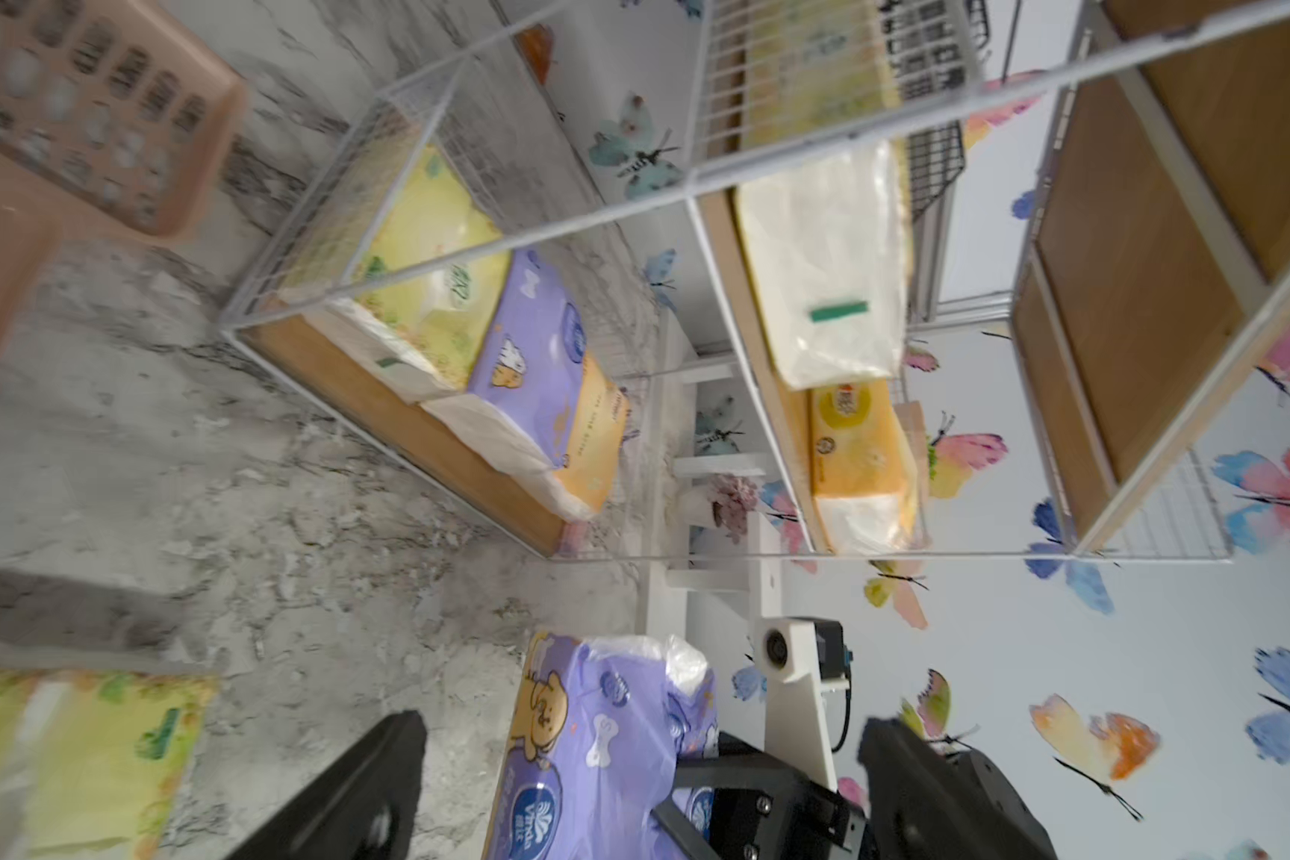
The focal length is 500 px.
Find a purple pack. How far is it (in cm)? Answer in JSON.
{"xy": [513, 412], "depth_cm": 33.1}
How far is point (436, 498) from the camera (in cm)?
36.2
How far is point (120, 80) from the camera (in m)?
0.212
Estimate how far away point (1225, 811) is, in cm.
52.0
